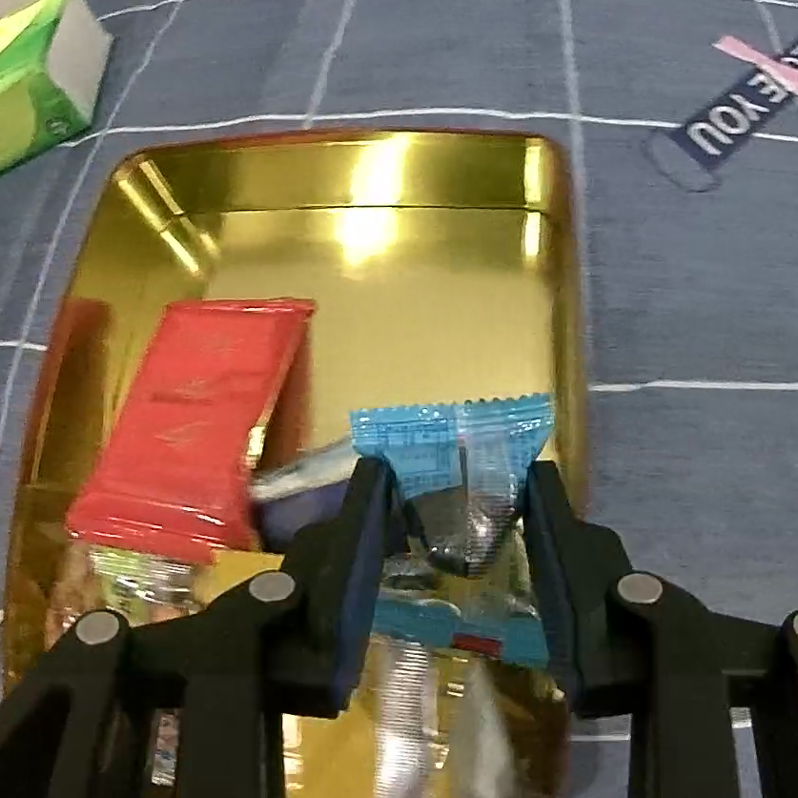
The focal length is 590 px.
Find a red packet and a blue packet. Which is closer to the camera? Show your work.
Red packet: at (217, 390), depth ≈ 17.8 cm
Blue packet: at (461, 459), depth ≈ 11.5 cm
Depths: 11.5 < 17.8
Answer: blue packet
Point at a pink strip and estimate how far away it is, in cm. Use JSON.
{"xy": [789, 75], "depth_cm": 26.0}
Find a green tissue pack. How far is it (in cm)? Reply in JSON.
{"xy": [16, 89], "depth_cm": 22.7}
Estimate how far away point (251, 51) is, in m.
0.287
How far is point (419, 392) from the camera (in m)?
0.205
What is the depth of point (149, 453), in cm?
15.7
